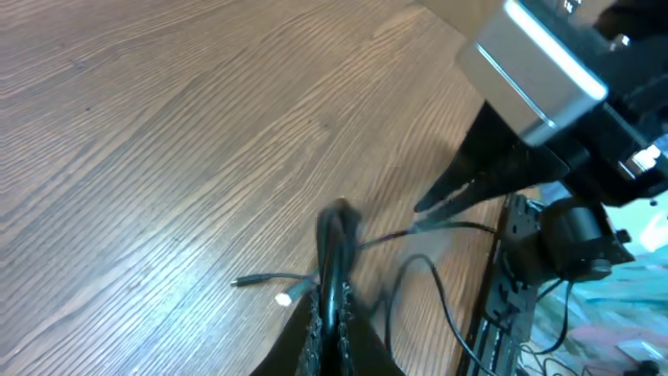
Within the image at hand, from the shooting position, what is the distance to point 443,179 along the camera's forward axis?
189mm

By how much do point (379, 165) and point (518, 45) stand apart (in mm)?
409

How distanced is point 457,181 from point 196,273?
277mm

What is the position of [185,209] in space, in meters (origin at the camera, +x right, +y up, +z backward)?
(-0.164, -0.023, -0.372)

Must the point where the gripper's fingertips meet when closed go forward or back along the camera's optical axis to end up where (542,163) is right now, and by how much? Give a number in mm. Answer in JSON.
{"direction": "forward", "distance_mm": 57}

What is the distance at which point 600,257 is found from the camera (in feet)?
1.139

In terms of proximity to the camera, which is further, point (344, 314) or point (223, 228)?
point (223, 228)

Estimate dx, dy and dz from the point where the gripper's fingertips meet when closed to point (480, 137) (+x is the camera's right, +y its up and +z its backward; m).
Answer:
(0.074, 0.059, -0.074)

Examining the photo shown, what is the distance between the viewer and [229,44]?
52.2cm

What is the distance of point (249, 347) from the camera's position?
0.328 metres

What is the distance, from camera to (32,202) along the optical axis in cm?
32.2

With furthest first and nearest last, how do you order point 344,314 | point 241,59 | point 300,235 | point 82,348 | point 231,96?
point 241,59 → point 231,96 → point 300,235 → point 82,348 → point 344,314

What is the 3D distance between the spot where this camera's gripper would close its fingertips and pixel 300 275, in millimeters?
296

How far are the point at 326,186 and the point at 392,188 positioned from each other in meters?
0.104

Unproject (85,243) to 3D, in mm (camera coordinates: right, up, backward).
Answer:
(-238, -53, -321)

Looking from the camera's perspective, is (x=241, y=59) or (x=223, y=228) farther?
(x=241, y=59)

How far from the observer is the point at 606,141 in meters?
0.141

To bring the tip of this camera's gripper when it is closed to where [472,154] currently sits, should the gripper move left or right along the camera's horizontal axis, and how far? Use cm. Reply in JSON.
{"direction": "right", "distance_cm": 7.1}

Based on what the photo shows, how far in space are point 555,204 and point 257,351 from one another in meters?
0.362

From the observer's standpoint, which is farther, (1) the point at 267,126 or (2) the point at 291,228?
(1) the point at 267,126

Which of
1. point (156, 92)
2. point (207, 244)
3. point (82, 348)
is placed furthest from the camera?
point (156, 92)

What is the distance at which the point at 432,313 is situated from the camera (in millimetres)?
418

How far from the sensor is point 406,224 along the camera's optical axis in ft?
1.550

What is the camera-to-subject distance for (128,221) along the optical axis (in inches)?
13.57

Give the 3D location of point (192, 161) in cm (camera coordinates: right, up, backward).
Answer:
(-17.0, 3.2, -40.4)

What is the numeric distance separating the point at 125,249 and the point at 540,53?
0.367m

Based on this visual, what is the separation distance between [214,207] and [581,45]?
14.22 inches
